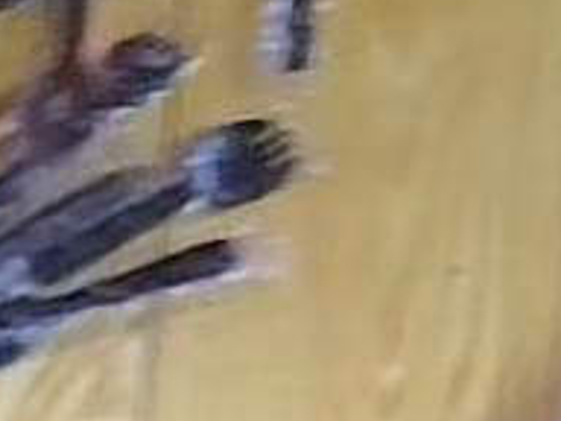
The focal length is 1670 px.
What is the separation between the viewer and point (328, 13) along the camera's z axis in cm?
66.0

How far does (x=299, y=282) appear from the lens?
600 mm

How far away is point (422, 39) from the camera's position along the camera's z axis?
654 mm

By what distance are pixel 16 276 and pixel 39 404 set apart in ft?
0.159

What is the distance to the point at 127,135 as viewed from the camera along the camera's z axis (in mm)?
633

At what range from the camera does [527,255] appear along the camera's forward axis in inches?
23.81

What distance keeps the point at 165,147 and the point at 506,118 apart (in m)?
0.131

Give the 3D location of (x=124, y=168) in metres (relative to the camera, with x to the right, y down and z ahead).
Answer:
(-0.059, -0.016, 0.624)

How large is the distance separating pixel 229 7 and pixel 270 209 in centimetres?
9.5

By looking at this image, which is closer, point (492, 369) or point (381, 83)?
point (492, 369)

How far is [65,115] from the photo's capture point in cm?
64.1

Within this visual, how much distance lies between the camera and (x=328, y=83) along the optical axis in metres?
0.639

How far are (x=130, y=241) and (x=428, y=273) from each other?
10.8 centimetres

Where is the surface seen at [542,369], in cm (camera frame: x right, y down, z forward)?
(9.0, 5.5, 58.1)

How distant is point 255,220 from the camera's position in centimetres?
61.1

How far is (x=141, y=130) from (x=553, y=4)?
0.173m

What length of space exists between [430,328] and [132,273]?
0.108 metres

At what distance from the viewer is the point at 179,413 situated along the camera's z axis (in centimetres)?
57.7

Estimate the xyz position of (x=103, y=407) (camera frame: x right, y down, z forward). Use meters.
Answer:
(-0.061, 0.068, 0.578)
